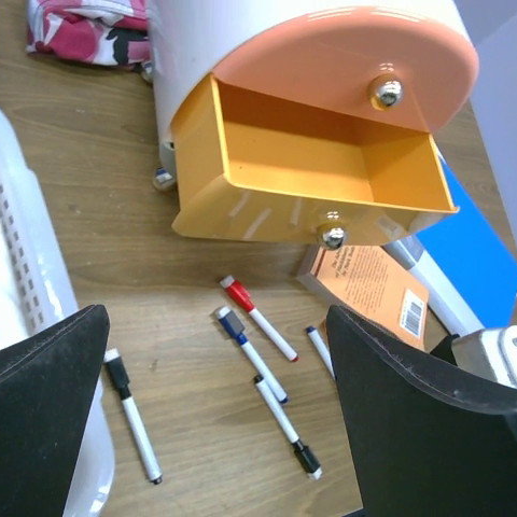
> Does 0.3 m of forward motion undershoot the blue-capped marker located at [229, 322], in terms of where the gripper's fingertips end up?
No
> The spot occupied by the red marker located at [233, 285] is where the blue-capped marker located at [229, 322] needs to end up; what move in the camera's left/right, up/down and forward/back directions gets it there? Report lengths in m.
Right 0.003 m, then up 0.034 m, then forward 0.013 m
